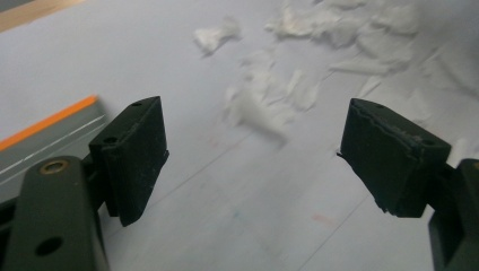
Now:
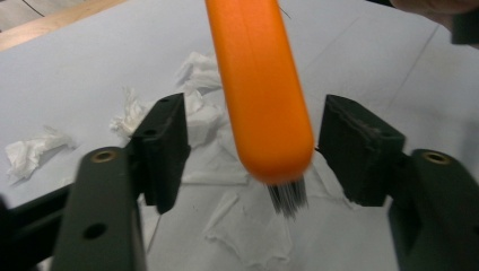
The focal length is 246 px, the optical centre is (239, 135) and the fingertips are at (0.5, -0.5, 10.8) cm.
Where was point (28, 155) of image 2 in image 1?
[209, 39]
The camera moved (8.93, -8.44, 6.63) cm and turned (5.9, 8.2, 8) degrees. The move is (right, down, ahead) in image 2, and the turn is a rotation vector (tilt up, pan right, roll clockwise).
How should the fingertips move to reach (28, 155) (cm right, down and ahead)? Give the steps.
In image 1: (209, 39)
Lens distortion: small
Corrected for the turn = (209, 39) rotated by (-5.9, -8.2, -8) degrees = (163, 72)
Parallax in x = 163 - 28 = 135 px
Pixels from centre = 163 - 239 = -76 px
Depth = (focal length * move right - pixels from centre * move ahead) / parallax = (246 * 8.93 - (-76) * 6.63) / 135 = (2196.78 - (-503.88)) / 135 = 2700.66 / 135 = 20.0 cm
Right of the camera = (x - centre x) * depth / focal length = (28 - 239) * 20.0 / 246 = -17.2 cm
Down from the camera = (y - centre y) * depth / focal length = (155 - 135) * 20.0 / 246 = 1.6 cm
Offset = (right, down, depth) - fingertips = (-17.2, 1.6, 20.0) - (0.5, -0.5, 10.8) = (-17.7, 2.1, 9.2) cm
If I closed now, would that point be between the fingertips? no
